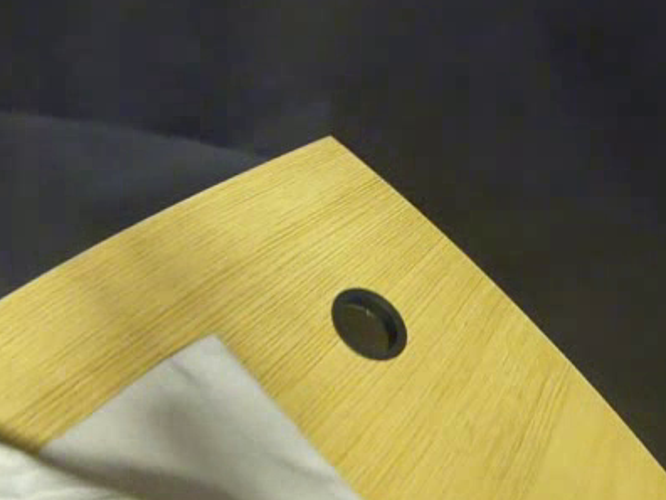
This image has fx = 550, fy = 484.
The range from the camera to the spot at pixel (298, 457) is 0.277 metres.
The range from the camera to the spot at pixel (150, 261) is 0.326 metres.
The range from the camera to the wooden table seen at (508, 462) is 0.347 metres.
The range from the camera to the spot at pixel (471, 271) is 0.474 metres.
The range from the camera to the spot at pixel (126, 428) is 0.244 metres.
